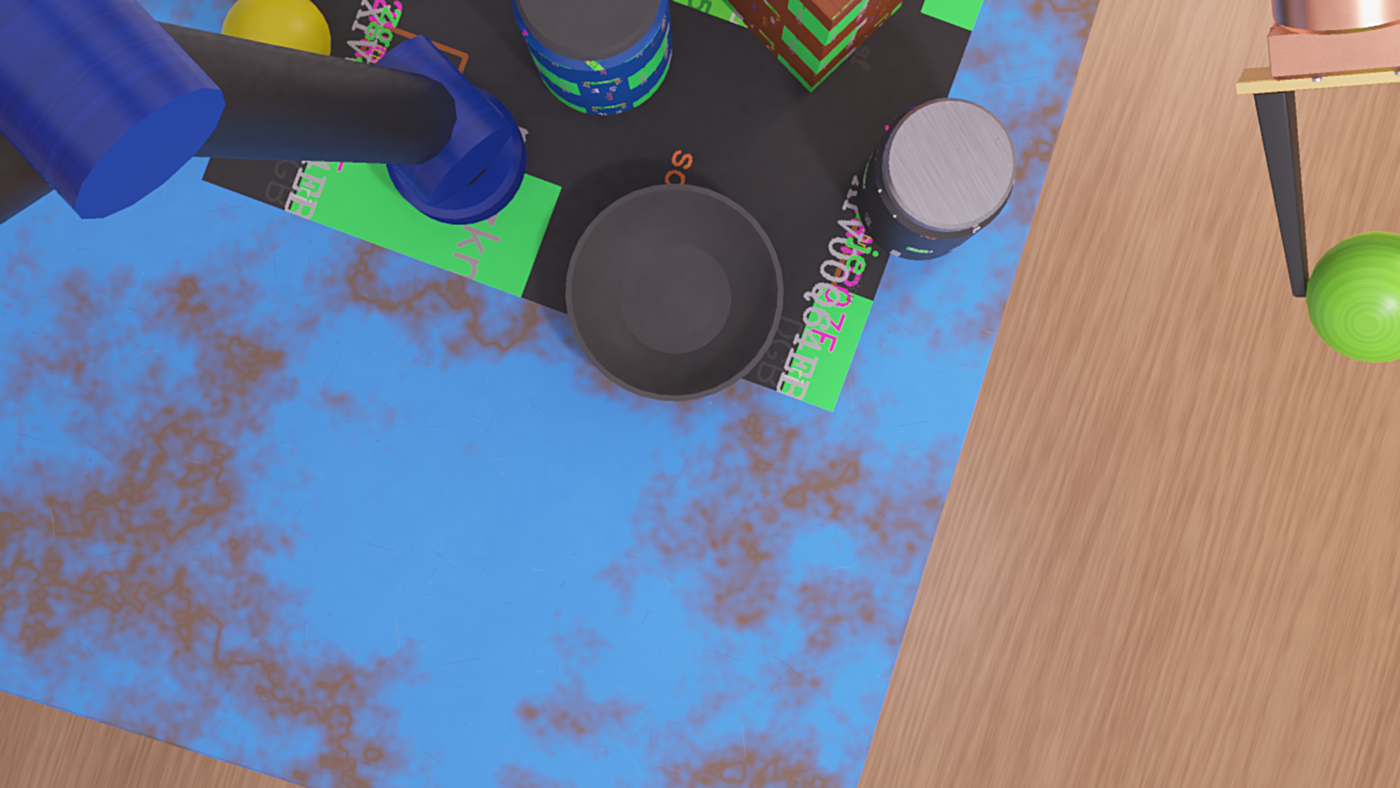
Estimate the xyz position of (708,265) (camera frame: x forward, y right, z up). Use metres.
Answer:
(0.936, 0.005, 0.070)

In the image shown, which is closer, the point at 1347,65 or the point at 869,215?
the point at 1347,65

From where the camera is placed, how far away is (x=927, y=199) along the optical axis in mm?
814

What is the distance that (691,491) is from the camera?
3.074ft

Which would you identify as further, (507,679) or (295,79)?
(507,679)

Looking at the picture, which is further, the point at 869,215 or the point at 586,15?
the point at 869,215

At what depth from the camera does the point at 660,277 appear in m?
0.94

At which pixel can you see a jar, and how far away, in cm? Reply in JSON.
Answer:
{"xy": [936, 178], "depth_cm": 81.5}

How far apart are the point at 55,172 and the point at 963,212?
0.45 m

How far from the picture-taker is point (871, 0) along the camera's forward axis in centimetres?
82.7

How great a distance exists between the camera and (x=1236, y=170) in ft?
5.55

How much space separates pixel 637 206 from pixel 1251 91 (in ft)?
1.04

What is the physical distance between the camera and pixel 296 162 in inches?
37.08

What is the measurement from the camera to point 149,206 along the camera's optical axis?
3.089 feet

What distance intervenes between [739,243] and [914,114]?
0.14 m

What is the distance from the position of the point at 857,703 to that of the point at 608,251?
280mm

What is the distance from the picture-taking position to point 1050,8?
94.4 cm

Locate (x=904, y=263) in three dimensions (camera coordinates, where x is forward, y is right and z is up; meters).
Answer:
(0.940, 0.112, 0.071)
